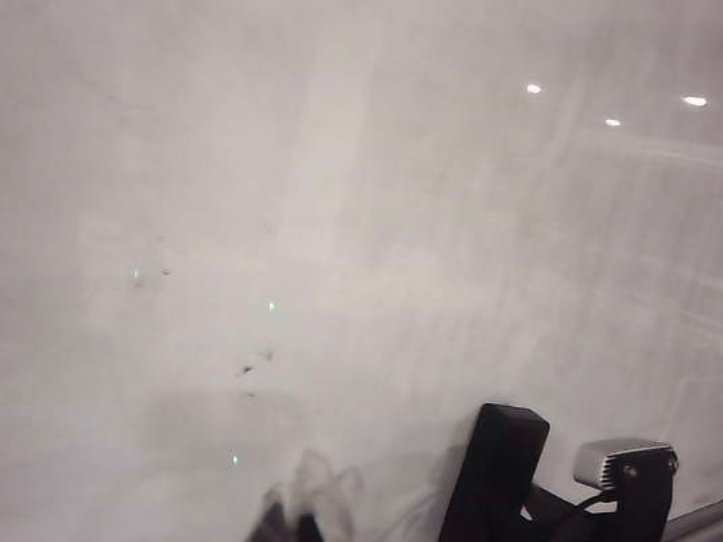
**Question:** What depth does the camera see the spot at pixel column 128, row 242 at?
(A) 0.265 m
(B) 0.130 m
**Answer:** A

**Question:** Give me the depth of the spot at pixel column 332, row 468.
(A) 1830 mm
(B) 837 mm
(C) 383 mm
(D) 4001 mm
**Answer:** C

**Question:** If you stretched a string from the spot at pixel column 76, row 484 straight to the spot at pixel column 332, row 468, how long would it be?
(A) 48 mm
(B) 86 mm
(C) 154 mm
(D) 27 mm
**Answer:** C

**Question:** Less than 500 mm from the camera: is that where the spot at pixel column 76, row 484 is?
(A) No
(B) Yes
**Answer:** B

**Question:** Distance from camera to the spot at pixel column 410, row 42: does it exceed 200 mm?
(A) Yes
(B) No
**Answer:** A

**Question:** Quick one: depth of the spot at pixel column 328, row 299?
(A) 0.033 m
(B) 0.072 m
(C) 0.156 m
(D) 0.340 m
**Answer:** D

